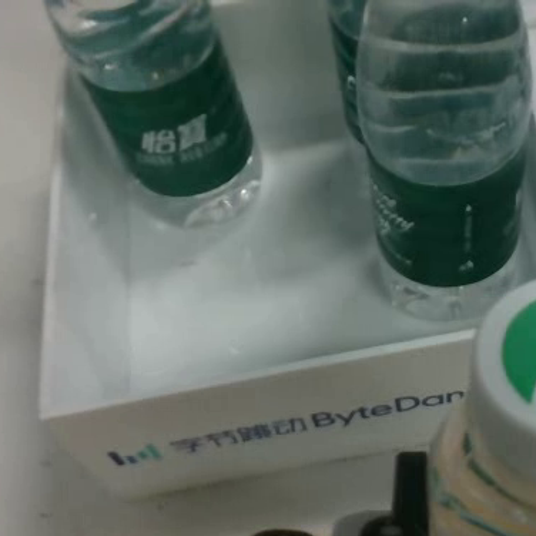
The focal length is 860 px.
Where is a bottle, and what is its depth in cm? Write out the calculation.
Position in the image: (150, 60)
Opposite edges: (103, 121), (231, 77)
Size in pixels = √((231 − 103)² + (121 − 77)²) = 135 px
Actual size ≈ 5.6 cm
Distance = focal length × actual size / size in pixels = 860 × 5.6 / 135 = 35.7 cm
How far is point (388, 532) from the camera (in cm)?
13.2
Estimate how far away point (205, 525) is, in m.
0.348
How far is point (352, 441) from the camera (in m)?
0.339
